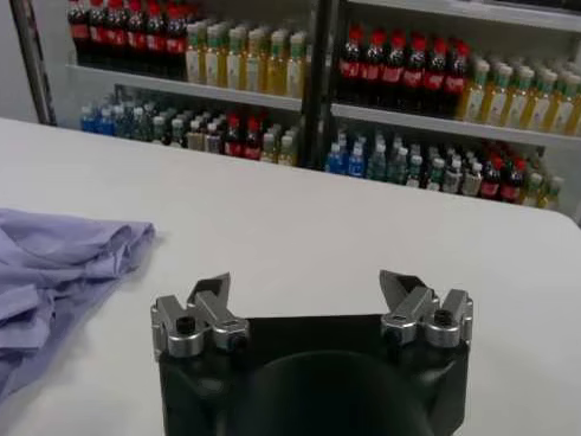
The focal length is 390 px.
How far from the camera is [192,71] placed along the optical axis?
1396mm

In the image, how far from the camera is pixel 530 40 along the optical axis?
143.4 cm

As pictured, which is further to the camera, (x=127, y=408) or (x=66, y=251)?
(x=66, y=251)

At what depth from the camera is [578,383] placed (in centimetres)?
30.4

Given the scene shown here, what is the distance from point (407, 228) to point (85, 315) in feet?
1.216

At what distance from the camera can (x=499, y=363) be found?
12.50 inches

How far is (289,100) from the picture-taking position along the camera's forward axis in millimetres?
1356

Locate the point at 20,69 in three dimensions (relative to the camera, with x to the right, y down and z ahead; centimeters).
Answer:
(-138.6, -76.5, 207.7)

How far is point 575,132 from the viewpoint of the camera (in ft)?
4.080

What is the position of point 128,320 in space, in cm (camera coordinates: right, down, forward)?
(-13.4, 8.5, 33.0)

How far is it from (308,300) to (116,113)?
4.603 feet

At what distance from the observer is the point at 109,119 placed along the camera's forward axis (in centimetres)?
151.9

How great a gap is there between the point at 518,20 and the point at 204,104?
1186mm

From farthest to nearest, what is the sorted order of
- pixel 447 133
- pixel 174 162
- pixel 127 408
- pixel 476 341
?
pixel 447 133, pixel 174 162, pixel 476 341, pixel 127 408

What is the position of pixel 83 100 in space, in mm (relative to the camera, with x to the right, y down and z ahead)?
(-802, -457, 1552)

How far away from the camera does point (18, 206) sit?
0.464 metres

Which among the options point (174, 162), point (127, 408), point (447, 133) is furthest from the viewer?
point (447, 133)

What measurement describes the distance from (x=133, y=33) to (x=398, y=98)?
0.945 meters

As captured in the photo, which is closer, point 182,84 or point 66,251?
point 66,251

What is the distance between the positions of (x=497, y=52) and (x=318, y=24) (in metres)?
0.786

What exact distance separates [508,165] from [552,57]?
513 mm

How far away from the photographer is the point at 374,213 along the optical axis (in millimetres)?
525

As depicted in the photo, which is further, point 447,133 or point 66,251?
point 447,133
